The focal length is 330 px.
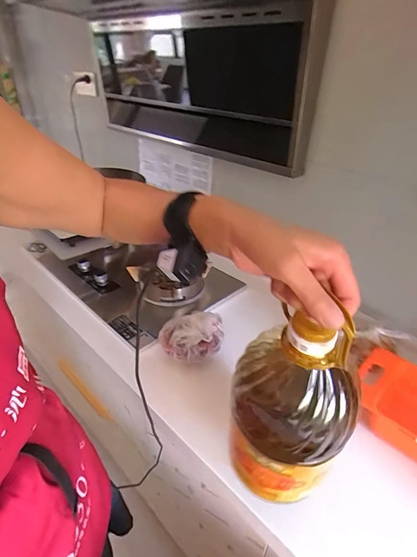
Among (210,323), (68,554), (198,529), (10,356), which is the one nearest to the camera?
(10,356)

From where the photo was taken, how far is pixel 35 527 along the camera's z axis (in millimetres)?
382

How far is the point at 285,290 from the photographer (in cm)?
29.9

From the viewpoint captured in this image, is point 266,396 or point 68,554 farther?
point 68,554

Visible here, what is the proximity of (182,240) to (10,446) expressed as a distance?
23.4cm

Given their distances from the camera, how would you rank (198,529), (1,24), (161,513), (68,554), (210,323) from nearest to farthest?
(68,554), (210,323), (198,529), (161,513), (1,24)

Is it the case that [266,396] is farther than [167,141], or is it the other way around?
[167,141]

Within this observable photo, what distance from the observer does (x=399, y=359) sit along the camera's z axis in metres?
0.750

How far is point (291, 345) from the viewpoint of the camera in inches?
13.42

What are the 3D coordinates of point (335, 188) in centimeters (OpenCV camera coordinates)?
(35.0, -24.6, 91.9)

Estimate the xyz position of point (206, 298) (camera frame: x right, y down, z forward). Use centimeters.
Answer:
(-0.8, 7.0, 114.8)

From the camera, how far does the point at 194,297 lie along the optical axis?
3.300ft

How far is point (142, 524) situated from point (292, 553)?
1586 mm

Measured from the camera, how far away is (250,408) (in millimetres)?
386

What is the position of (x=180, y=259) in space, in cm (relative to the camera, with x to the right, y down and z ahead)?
(-2.9, -1.9, 33.7)

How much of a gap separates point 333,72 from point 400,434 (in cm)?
69.4

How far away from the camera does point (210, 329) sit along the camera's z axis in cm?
78.9

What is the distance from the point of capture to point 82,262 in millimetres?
1104

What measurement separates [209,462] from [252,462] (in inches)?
8.81

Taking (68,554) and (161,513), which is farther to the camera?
(161,513)

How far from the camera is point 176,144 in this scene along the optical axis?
43.63 inches

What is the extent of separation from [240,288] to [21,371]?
0.861 meters

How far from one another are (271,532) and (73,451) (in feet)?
1.108
